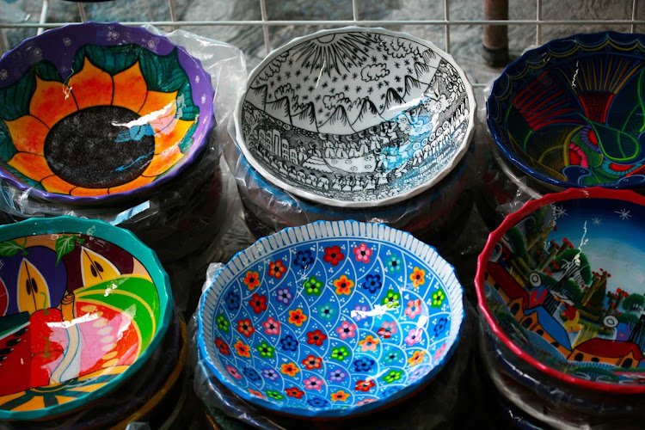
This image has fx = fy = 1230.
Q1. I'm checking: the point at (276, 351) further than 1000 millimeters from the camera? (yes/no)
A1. no

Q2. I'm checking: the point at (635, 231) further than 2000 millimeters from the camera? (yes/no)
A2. no

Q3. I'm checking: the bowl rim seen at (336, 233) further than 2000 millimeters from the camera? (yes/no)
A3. no

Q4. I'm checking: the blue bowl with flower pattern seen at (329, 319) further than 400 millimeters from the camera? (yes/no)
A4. yes

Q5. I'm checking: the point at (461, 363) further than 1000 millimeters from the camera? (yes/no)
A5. no

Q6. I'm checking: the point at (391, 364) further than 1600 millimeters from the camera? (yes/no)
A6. no

